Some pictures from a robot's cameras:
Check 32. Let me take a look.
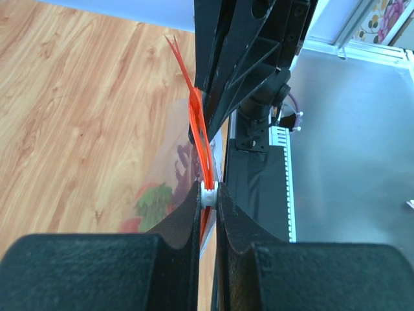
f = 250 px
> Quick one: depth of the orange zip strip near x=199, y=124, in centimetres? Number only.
14.3
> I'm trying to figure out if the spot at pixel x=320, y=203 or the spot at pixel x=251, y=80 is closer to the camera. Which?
spot at pixel x=251, y=80
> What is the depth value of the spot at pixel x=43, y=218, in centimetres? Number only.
40.2
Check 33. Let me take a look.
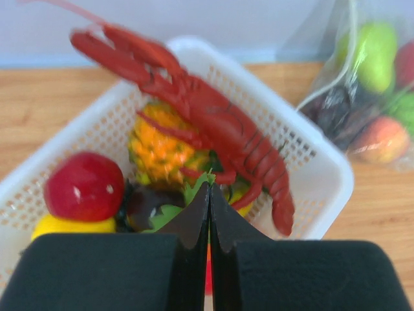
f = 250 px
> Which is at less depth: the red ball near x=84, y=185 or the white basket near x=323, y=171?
red ball
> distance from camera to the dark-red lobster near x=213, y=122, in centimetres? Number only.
23.3
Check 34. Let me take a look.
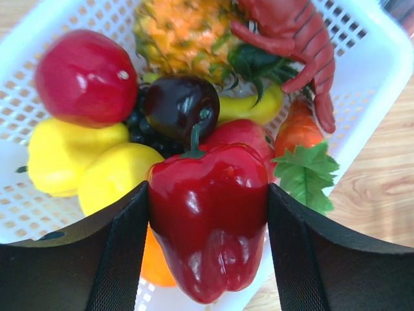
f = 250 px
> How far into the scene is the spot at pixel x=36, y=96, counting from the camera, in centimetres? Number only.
22.2
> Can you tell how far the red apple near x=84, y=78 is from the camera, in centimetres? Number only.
17.7
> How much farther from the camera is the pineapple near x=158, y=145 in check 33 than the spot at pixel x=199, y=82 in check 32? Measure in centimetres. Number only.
12.4
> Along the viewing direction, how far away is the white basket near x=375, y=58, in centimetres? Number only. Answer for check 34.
23.4
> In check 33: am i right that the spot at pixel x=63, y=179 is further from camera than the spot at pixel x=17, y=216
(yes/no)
no
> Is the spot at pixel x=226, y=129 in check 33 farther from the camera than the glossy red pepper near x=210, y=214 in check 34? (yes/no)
yes
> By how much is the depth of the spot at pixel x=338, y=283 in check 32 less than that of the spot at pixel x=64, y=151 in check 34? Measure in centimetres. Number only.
18.5
